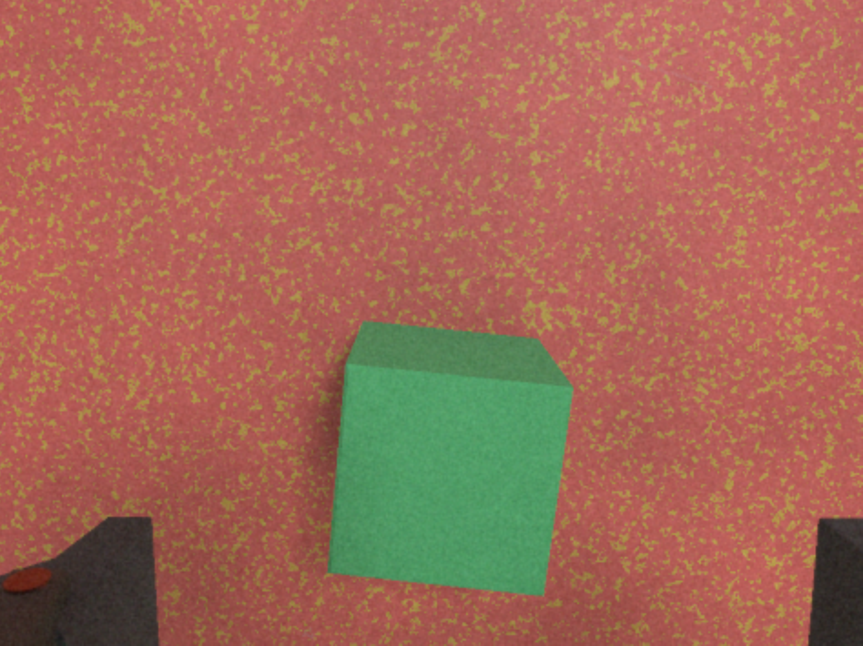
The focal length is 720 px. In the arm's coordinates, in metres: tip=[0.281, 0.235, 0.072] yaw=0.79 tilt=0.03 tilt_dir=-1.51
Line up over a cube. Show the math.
Cube: at (448, 459)
Where the gripper would land: (464, 464)
Gap right in the picture ~ -0.004 m
Gap up in the picture ~ 0.001 m
Picture right, in the arm's axes = (cos(yaw), sin(yaw)) = (cos(0.79), sin(0.79)) = (0.704, 0.710)
Picture up, in the arm's axes = (-sin(yaw), cos(yaw)) = (-0.710, 0.704)
Move = gap right * picture right + gap up * picture up = -0.004 * (0.704, 0.710) + 0.001 * (-0.710, 0.704) = (-0.004, -0.002) m
New position = tip + move = (0.281, 0.235) + (-0.004, -0.002) = (0.277, 0.233) m
Distance to move = sqrt((-0.004)**2 + (-0.002)**2) = 0.004 m
Lined up already (within 0.02 m)? 0.004 < 0.02, so yes
